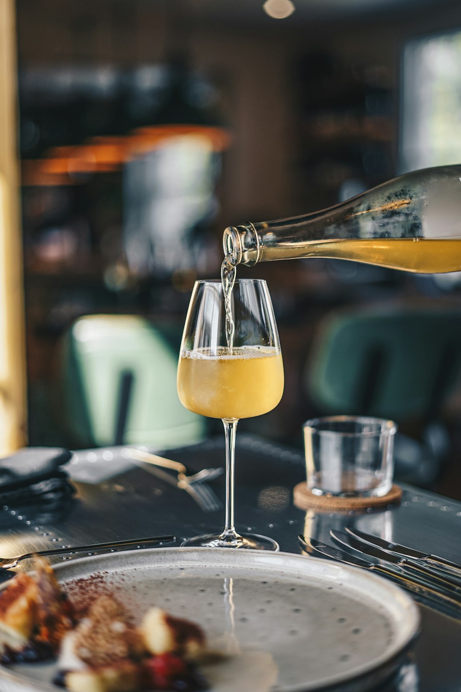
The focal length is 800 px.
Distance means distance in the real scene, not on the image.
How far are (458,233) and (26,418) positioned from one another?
7.64ft

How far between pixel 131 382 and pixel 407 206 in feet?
4.65

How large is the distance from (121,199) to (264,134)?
125cm

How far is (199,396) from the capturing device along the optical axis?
0.88m

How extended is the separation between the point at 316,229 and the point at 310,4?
5.23 m

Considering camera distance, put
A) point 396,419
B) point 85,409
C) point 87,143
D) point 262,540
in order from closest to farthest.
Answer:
1. point 262,540
2. point 85,409
3. point 396,419
4. point 87,143

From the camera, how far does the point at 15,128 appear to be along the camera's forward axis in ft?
9.25

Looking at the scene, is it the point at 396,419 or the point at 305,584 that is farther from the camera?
the point at 396,419

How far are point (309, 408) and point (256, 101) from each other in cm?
264

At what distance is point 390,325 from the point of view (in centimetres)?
250

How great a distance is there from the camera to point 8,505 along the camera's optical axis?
101cm

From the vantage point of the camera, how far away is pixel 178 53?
5836mm

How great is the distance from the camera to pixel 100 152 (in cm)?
566

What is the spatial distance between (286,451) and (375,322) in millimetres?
1269

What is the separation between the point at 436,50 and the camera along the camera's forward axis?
5.60m

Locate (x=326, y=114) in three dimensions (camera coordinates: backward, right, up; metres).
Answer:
(-6.00, 0.72, 1.73)

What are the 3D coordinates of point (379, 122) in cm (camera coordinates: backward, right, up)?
(-594, 110, 166)

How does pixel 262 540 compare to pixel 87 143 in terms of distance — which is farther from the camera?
pixel 87 143

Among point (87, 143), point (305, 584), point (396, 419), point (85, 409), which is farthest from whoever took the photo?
point (87, 143)

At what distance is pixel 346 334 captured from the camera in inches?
100

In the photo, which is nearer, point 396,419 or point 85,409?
point 85,409

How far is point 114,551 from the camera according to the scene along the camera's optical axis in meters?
0.83

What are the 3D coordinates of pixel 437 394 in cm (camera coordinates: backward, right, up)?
(-256, 66, -15)
